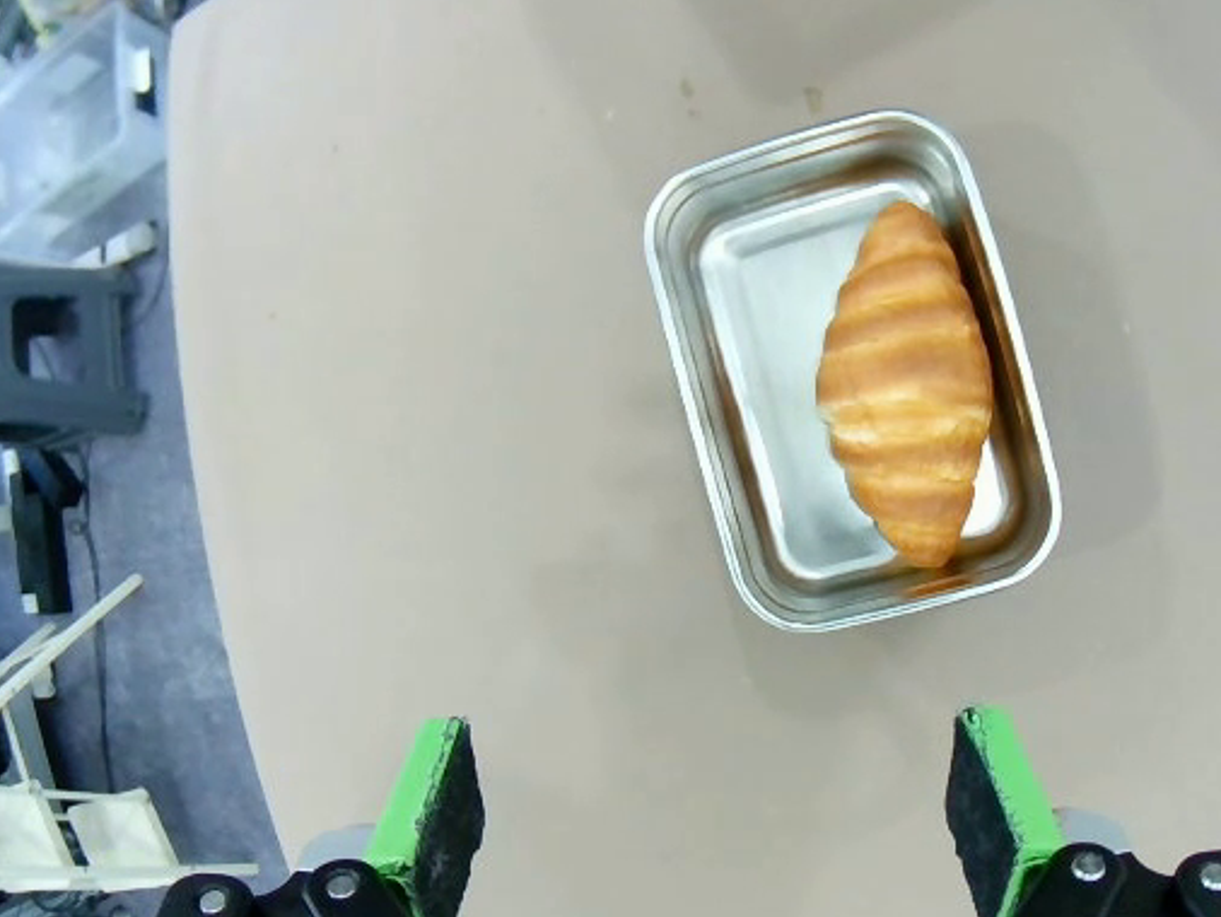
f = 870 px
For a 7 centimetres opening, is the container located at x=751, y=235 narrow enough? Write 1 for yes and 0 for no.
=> 0
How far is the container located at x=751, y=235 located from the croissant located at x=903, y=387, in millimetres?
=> 103 millimetres.
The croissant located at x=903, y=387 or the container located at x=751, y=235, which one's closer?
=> The croissant.
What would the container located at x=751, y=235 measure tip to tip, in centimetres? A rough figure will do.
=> 19 centimetres.
